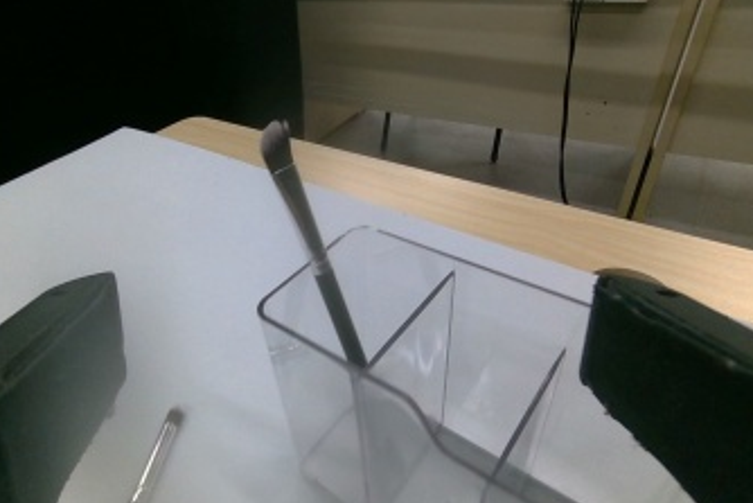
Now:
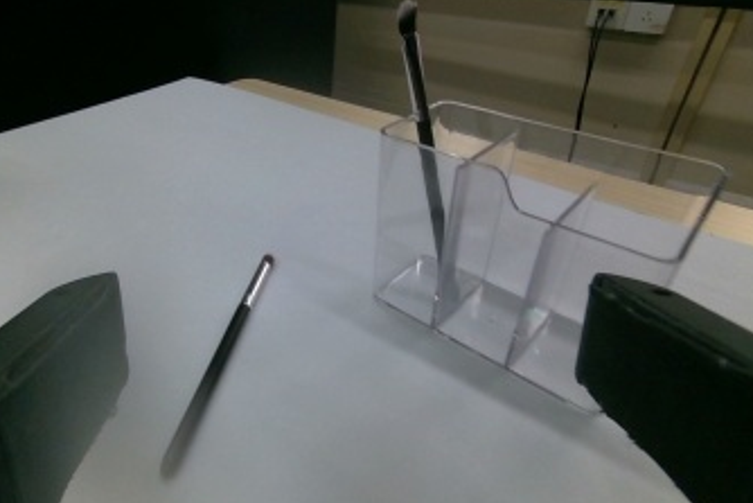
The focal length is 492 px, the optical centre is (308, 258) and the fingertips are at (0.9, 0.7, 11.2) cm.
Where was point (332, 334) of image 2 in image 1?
out of view
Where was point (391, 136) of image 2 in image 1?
[272, 321]
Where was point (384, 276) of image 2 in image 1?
[308, 441]
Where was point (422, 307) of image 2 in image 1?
[356, 492]
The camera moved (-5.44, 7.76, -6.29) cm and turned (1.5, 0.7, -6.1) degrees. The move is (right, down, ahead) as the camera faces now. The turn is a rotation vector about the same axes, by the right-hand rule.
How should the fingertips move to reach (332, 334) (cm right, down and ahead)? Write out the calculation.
In image 1: out of view, so can't triangulate
Depth ≈ 26.2 cm
Right of the camera = (x - centre x) * depth / focal length = (332 - 308) * 26.2 / 492 = 1.3 cm
Down from the camera = (y - centre y) * depth / focal length = (334 - 258) * 26.2 / 492 = 4.0 cm
From the fingertips = (right, down, depth) - fingertips = (1.3, 4.0, 26.2) - (0.9, 0.7, 11.2) = (0.4, 3.3, 15.0) cm
Between the fingers? no
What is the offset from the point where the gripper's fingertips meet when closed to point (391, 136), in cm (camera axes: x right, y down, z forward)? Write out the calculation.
In image 1: (272, 321)
Lens distortion: small
Without the rotation = (272, 321) rotated by (-1.5, -0.7, 6.1) degrees = (259, 330)
Parallax in y = 330 - 136 = 194 px
Pixels from centre = 330 - 258 = 72 px
Depth = (focal length * move down - pixels from centre * move ahead) / parallax = (492 * 7.76 - 72 * (-6.29)) / 194 = (3817.92 - (-452.88)) / 194 = 4270.8 / 194 = 22.0 cm
Right of the camera = (x - centre x) * depth / focal length = (391 - 308) * 22.0 / 492 = 3.7 cm
Down from the camera = (y - centre y) * depth / focal length = (136 - 258) * 22.0 / 492 = -5.5 cm
From the fingertips = (right, down, depth) - fingertips = (3.7, -5.5, 22.0) - (0.9, 0.7, 11.2) = (2.8, -6.2, 10.8) cm
Between the fingers? no
